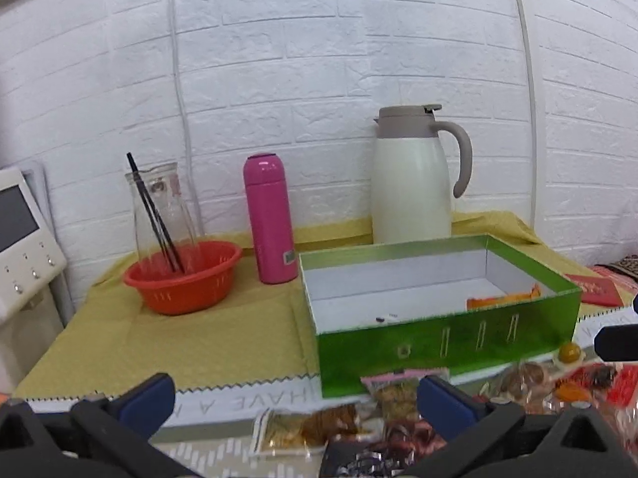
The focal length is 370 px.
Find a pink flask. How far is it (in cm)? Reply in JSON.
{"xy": [264, 174], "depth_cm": 52.8}
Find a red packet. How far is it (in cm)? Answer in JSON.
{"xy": [601, 291], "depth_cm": 41.8}
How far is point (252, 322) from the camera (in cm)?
46.9
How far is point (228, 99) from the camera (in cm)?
56.0
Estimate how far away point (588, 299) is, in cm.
40.8
